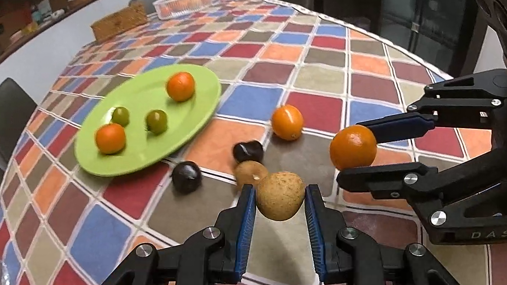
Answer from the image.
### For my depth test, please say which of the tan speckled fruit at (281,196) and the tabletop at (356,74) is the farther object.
The tabletop

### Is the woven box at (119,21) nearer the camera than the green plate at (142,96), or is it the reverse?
The green plate

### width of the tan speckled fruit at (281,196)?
25 millimeters

